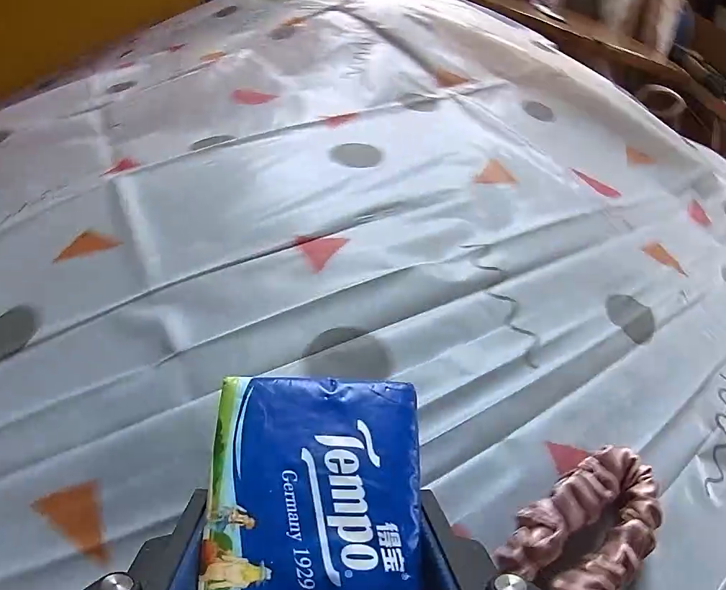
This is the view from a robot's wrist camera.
Question: I'm checking: the blue Tempo tissue pack at (315,520) further than 8.2 in from the camera?
Answer: No

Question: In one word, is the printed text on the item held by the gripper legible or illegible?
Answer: Legible

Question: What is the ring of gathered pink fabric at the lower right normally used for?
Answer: Tying back hair

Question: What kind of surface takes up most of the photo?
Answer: It is a creased, shiny, pale covering printed with dots, triangles and squiggles.

